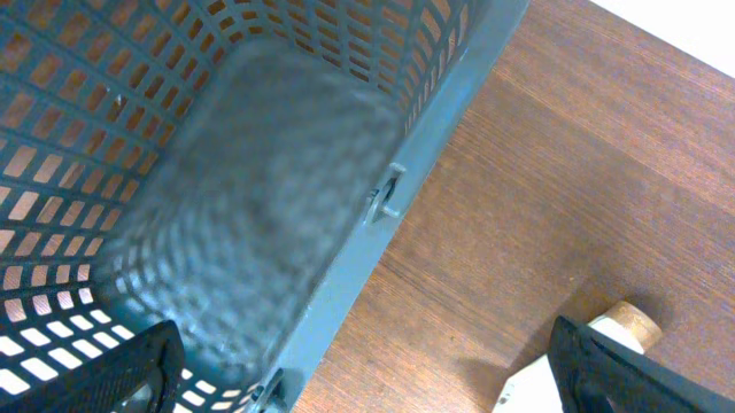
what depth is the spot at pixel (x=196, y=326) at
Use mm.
~406 mm

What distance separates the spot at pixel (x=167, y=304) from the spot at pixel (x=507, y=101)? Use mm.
~460 mm

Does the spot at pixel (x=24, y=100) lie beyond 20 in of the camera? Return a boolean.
False

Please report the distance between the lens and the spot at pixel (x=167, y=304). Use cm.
~40.9 cm

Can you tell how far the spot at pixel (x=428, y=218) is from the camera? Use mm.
~440 mm

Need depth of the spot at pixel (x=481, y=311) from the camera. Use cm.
~42.3 cm

